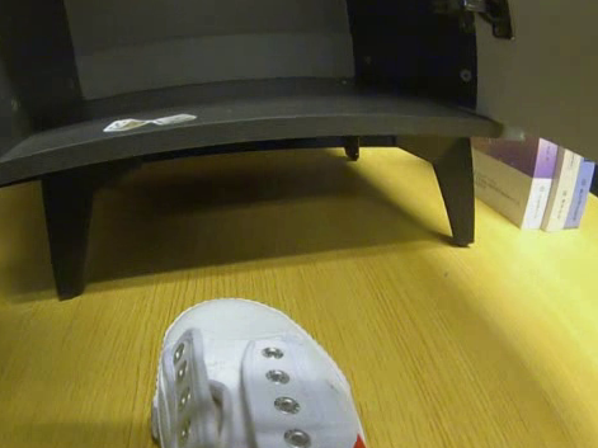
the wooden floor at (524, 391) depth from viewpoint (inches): 7.5
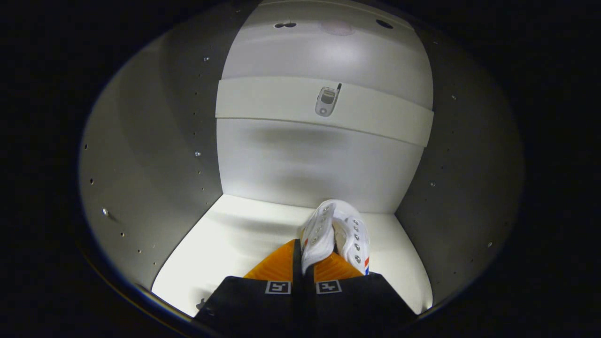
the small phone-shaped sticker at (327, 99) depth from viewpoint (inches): 7.1
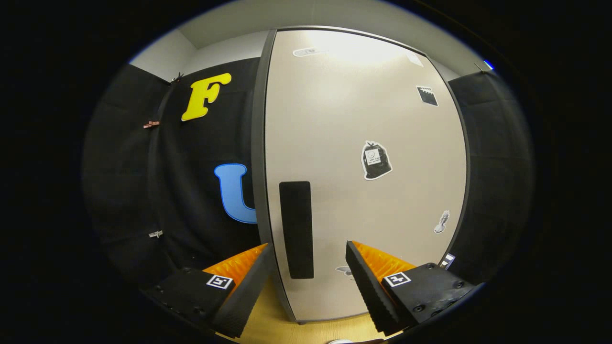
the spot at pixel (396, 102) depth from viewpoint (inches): 6.8
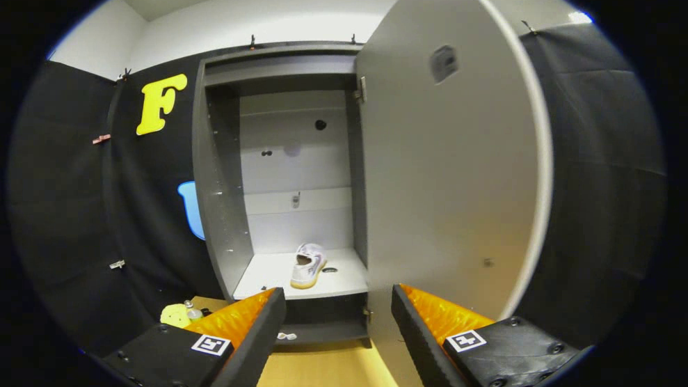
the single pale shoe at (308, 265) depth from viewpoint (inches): 20.8
